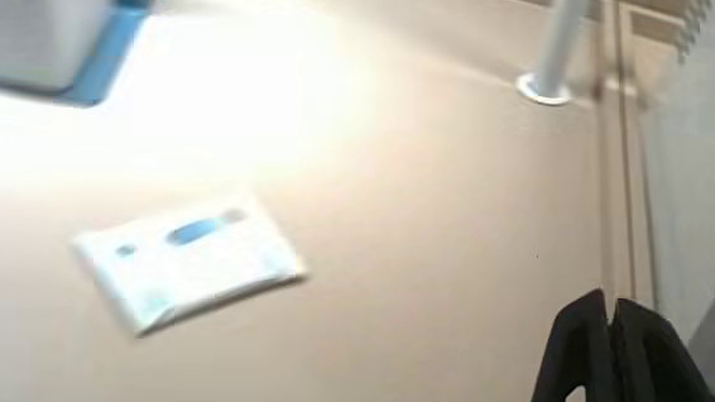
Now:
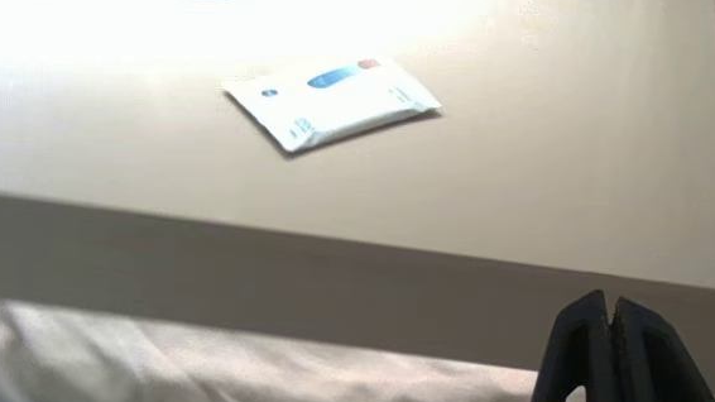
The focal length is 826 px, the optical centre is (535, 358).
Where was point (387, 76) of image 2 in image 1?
[253, 233]
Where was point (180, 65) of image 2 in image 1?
[30, 202]
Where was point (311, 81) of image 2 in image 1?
[171, 235]
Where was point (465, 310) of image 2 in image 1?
out of view
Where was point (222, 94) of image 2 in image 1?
[74, 249]
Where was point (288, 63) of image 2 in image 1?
[151, 205]
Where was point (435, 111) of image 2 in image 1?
[299, 277]
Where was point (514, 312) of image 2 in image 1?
out of view
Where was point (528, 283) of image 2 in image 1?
out of view
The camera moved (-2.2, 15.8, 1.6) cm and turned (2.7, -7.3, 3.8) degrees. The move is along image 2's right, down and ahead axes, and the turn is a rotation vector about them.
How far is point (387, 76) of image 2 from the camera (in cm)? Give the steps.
Same point in image 1: (253, 233)
Lens distortion: small
Corrected for the turn = (253, 233) rotated by (-2.7, 7.3, -3.8) degrees = (361, 291)
Parallax in y = 291 - 76 = 215 px
Pixels from centre = 291 - 358 = -67 px
Depth = (focal length × move down - pixels from centre × move ahead) / parallax = (826 × 15.8 - (-67) × 1.6) / 215 = (13050.8 - (-107.2)) / 215 = 13158 / 215 = 61.2 cm
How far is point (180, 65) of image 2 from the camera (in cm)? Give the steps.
Same point in image 1: (30, 202)
Lens distortion: small
Corrected for the turn = (30, 202) rotated by (-2.7, 7.3, -3.8) degrees = (160, 279)
Parallax in y = 279 - 65 = 214 px
Pixels from centre = 279 - 358 = -79 px
Depth = (focal length × move down - pixels from centre × move ahead) / parallax = (826 × 15.8 - (-79) × 1.6) / 214 = (13050.8 - (-126.4)) / 214 = 13177.2 / 214 = 61.6 cm
